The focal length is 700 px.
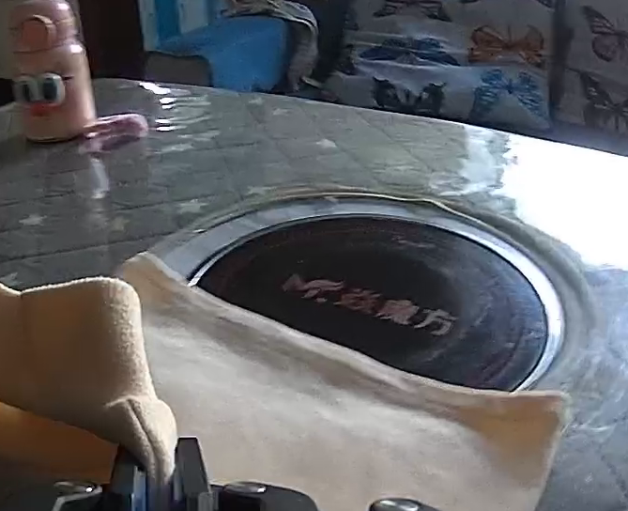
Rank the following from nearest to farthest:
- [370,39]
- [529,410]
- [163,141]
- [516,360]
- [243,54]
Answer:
[529,410] → [516,360] → [163,141] → [243,54] → [370,39]

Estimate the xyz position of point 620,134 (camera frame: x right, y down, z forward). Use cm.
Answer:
(80.1, -30.8, 166.5)

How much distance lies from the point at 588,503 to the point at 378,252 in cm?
24.6

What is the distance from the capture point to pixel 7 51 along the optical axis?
3.010 metres

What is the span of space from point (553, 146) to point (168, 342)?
1.497ft

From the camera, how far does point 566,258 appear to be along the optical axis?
481mm

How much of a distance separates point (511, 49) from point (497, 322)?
5.043 ft

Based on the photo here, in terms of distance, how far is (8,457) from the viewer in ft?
0.506

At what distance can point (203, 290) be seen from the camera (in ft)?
1.455

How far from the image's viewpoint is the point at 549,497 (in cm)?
29.5

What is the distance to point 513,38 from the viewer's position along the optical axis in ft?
5.815

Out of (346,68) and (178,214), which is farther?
(346,68)

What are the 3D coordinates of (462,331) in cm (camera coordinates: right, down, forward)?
(9.0, 4.4, 41.2)

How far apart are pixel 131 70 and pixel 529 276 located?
2.833m

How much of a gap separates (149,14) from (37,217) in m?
3.134

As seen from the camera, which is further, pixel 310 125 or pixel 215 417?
pixel 310 125

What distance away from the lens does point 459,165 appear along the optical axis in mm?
626

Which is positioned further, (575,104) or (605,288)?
(575,104)

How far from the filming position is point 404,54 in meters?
1.801

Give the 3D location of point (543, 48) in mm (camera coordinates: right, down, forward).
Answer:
(634, -546, 1755)

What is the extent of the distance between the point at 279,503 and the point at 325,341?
1.004 ft

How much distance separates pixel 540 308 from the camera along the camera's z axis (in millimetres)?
432

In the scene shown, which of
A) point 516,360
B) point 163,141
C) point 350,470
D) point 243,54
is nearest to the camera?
point 350,470
